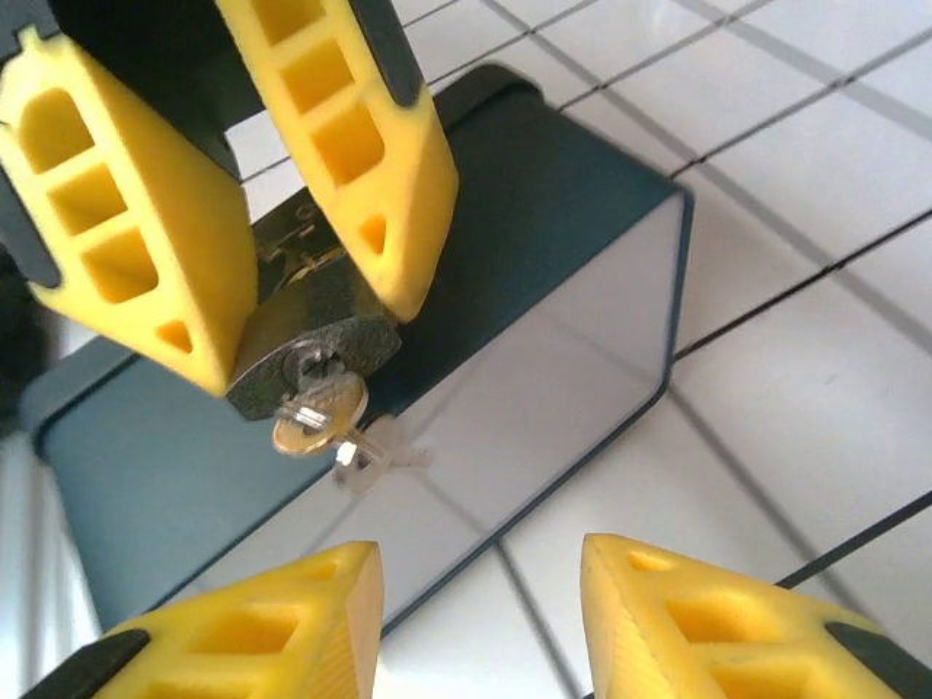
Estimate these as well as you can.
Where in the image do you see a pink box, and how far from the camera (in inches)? not visible
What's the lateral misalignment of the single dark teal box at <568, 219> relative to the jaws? right: 1 in
